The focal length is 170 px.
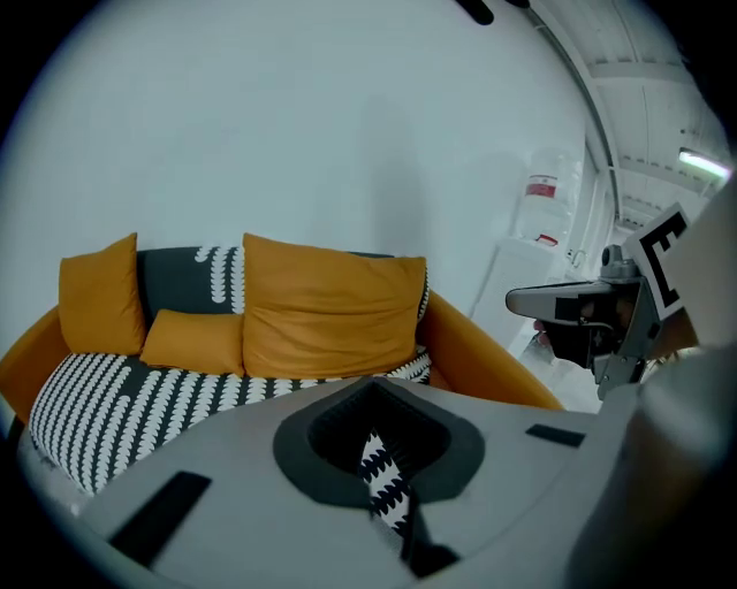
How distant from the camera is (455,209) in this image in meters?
0.634

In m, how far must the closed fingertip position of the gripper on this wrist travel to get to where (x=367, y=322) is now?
0.347

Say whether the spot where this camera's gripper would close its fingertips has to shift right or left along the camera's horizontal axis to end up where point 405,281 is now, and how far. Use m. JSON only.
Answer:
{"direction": "right", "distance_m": 0.096}

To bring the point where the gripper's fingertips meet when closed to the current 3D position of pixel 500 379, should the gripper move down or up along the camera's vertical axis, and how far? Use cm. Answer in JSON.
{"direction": "down", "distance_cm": 16.1}

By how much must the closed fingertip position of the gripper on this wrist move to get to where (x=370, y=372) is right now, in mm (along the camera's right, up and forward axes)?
(-8, -173, 348)

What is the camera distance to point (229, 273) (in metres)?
0.442

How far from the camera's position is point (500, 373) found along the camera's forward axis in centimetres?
34.5

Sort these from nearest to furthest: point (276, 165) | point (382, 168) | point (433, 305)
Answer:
1. point (276, 165)
2. point (382, 168)
3. point (433, 305)

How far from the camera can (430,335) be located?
60.5 cm

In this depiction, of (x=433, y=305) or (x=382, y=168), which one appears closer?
(x=382, y=168)

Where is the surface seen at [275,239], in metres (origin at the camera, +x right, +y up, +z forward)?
(-0.309, 0.169, 0.515)

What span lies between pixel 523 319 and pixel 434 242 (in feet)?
1.795

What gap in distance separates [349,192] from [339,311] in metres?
0.378

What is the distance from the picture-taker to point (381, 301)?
46.3 cm

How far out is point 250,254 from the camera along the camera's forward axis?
0.380 metres

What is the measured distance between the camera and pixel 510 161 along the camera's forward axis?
57.7cm

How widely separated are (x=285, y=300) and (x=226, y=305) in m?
0.248

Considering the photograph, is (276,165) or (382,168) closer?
(276,165)

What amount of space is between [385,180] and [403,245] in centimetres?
24.8

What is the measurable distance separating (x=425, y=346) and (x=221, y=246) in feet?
2.621

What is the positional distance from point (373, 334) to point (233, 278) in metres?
0.453

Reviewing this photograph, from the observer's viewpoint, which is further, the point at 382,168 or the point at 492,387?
the point at 382,168

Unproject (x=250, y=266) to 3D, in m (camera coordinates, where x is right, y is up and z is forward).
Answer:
(-0.297, 0.062, 0.378)

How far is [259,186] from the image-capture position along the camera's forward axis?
16.81 inches

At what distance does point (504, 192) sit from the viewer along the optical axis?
2.126 feet

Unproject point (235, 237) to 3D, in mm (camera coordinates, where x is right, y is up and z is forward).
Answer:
(-440, 177, 471)

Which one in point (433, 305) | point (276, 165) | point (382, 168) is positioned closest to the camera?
point (276, 165)
